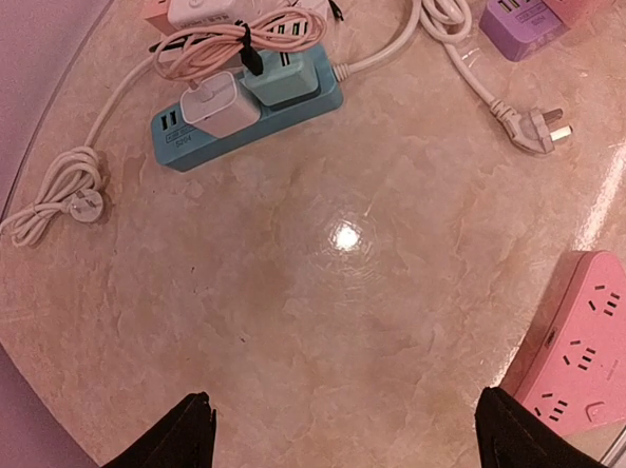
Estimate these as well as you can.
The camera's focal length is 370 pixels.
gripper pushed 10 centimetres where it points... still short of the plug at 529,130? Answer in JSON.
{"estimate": true}
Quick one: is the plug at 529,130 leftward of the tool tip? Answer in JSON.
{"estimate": false}
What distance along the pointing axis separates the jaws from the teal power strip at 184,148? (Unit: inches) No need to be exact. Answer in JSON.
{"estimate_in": 8}
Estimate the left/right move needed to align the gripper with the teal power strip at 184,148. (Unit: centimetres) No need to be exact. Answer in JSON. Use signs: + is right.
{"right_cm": -12}
